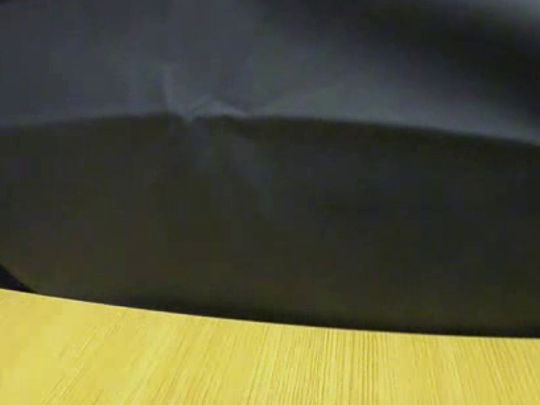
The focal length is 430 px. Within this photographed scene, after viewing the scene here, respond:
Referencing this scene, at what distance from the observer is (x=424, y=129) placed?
0.252m

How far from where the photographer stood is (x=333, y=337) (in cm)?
29.7

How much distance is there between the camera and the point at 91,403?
0.229 meters

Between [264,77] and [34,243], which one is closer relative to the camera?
[264,77]

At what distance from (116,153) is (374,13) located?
20.1cm

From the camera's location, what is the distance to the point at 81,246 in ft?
1.082

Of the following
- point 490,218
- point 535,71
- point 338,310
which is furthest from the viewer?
point 338,310

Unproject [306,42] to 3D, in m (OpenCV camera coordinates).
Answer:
(0.019, -0.115, 0.247)

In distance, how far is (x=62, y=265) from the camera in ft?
1.124

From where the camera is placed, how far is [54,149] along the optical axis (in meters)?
0.298

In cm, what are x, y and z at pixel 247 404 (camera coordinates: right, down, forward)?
(-1.7, 13.8, 23.1)

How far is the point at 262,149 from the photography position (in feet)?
0.905

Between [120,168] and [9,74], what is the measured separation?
141mm

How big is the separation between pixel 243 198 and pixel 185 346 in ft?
0.422

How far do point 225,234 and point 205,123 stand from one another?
0.091m

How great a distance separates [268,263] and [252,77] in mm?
150

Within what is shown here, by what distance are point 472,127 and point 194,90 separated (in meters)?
0.179

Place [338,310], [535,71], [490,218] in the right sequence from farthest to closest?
1. [338,310]
2. [490,218]
3. [535,71]

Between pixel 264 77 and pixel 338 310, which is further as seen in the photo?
pixel 338 310

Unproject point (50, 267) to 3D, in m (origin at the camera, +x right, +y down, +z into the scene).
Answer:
(-0.202, 0.056, 0.346)

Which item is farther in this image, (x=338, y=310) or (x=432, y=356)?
(x=338, y=310)

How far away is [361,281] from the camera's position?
0.988ft

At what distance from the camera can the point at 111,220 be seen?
315 millimetres
